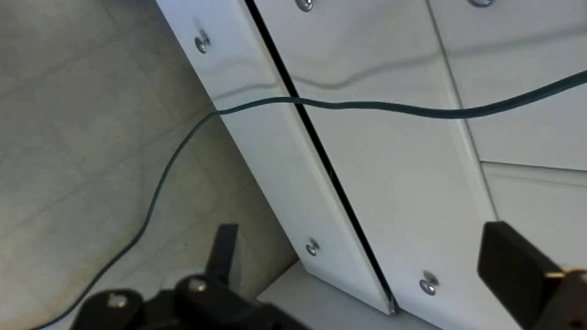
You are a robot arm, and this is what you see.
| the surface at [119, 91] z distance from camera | 985mm. |
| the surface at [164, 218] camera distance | 1063mm. |
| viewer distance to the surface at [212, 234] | 1132mm. |
